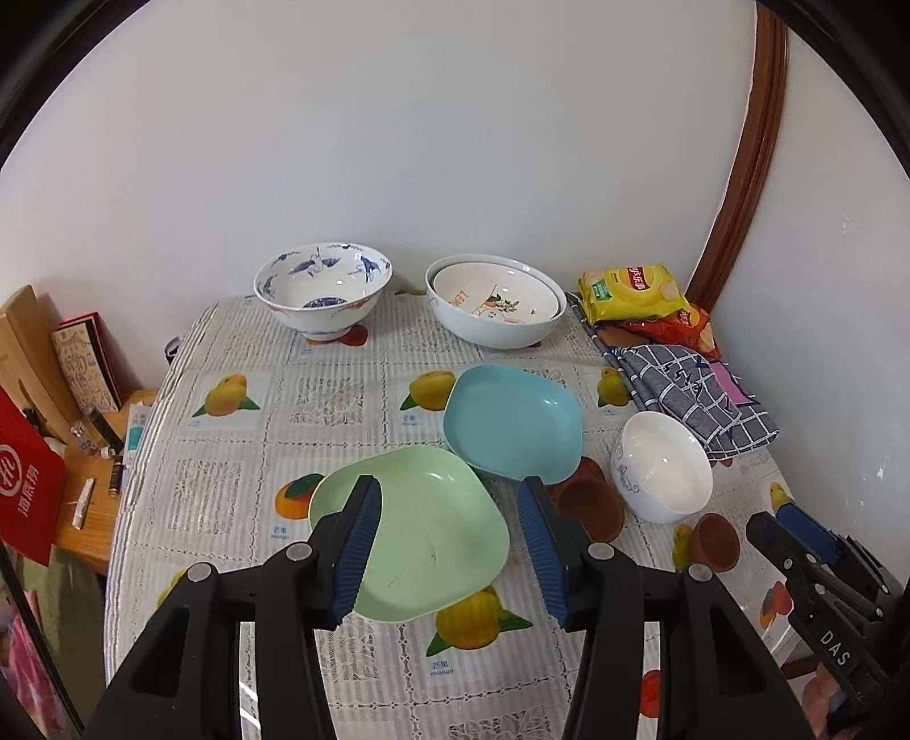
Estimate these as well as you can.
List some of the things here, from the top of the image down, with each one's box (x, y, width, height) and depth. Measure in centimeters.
1. white bowl: [254, 242, 138, 99]; 46.8 cm
2. white bowl: [425, 254, 142, 95]; 40.4 cm
3. white bowl: [433, 262, 126, 61]; 52.7 cm
4. yellow chip bag: [579, 264, 111, 60]; 47.5 cm
5. checkered cloth: [566, 294, 213, 167]; 42.0 cm
6. red chip bag: [617, 305, 104, 55]; 48.6 cm
7. blue plate: [443, 365, 139, 120]; 36.9 cm
8. white bowl: [611, 412, 102, 112]; 33.0 cm
9. light green plate: [309, 445, 201, 177]; 27.0 cm
10. brown clay cup: [557, 475, 68, 67]; 29.9 cm
11. brown clay cup: [690, 513, 51, 60]; 27.3 cm

